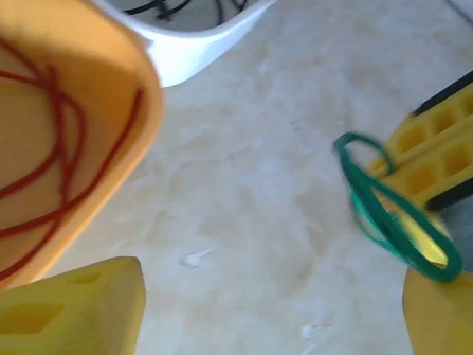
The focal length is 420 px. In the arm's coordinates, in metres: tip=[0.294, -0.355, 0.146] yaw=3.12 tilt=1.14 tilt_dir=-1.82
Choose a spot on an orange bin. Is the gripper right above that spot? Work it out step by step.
Orange bin: pixel (97, 83)
Going straight down, the gripper lands at: (147, 353)
Error right in the picture ≈ -0.054 m
Error up in the picture ≈ 0.116 m
Picture right, in the arm's axes = (cos(yaw), sin(yaw)) = (cos(3.12), sin(3.12)) = (-1.000, 0.022)
Picture up, in the arm's axes = (-sin(yaw), cos(yaw)) = (-0.022, -1.000)
Move = error right × picture right + error up × picture up = -0.054 × (-1.000, 0.022) + 0.116 × (-0.022, -1.000) = (0.051, -0.117) m
Goal = tip + move = (0.294, -0.355) + (0.051, -0.117) = (0.345, -0.472) m
Distance to move = √(0.051² + (-0.117)²) = 0.128 m
Lined up (within 0.02 m)? 0.128 ≥ 0.02, so no
